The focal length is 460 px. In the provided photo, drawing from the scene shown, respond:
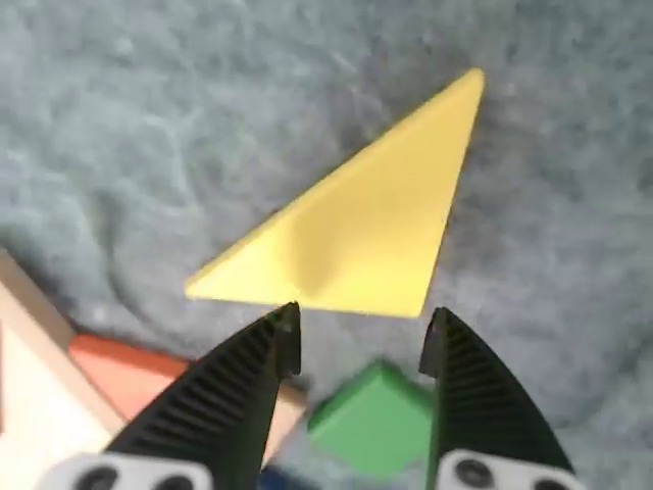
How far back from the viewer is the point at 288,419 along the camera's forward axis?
0.158 metres

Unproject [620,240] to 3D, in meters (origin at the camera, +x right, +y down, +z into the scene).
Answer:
(0.084, 0.000, 0.131)

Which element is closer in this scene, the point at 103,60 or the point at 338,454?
the point at 103,60

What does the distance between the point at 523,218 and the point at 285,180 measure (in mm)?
67

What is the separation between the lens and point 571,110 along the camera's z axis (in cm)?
11.5

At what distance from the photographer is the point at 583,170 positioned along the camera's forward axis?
0.122 metres

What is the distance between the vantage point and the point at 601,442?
16.6 cm

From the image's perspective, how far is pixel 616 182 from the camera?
0.404ft

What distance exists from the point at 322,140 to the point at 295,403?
0.089 meters

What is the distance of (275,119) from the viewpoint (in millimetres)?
119

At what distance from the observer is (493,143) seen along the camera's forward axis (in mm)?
120

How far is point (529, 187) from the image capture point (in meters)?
0.125

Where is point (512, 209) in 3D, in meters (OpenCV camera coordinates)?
(0.053, -0.008, 0.128)

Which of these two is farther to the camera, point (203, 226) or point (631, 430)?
point (631, 430)

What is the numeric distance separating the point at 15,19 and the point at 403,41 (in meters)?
0.093

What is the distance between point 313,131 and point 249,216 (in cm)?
3.1

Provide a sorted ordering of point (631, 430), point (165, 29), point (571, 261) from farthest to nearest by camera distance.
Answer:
point (631, 430), point (571, 261), point (165, 29)

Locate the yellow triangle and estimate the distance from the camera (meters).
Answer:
(357,240), 0.127 meters
